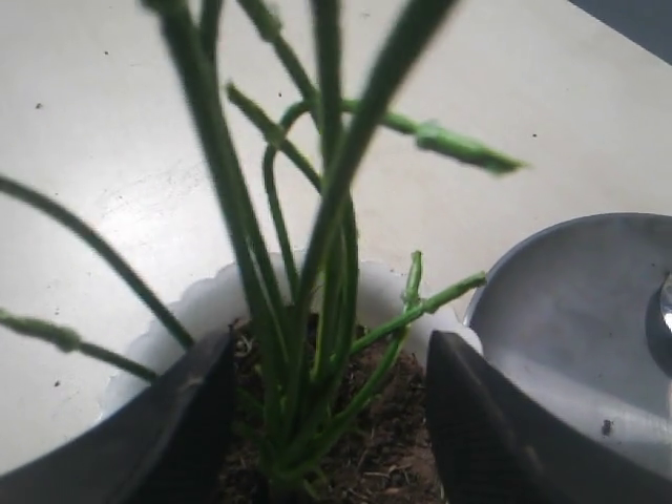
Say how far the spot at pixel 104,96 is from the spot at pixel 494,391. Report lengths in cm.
Just about 37.3 centimetres.
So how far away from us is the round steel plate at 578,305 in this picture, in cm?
Depth: 28.3 centimetres.
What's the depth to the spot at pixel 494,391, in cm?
I'd estimate 8.9 centimetres.
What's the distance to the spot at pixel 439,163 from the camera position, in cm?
About 35.4 centimetres.
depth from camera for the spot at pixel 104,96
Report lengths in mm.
It's 381 millimetres away.
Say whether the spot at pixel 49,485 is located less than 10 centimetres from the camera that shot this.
Yes.
